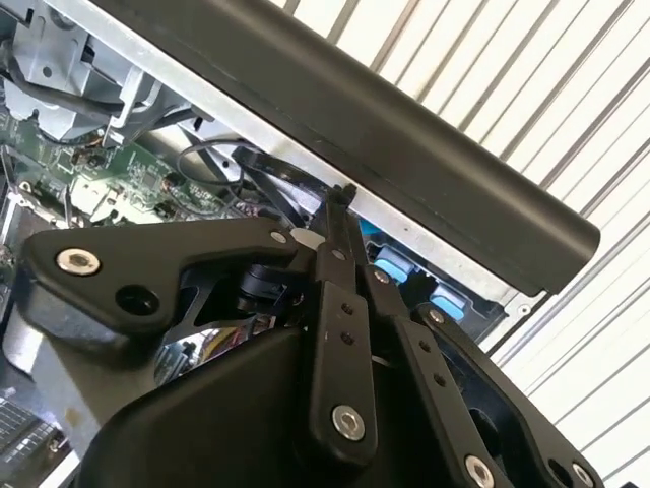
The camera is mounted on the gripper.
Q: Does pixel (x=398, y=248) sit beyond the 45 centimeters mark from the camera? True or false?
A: False.
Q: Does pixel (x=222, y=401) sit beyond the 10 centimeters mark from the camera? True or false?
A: False.
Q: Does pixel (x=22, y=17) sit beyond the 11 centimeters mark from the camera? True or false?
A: True.
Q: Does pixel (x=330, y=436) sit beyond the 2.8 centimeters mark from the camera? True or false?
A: True.
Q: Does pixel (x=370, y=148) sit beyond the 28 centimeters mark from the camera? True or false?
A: False.
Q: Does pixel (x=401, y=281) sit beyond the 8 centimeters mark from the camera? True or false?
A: True.
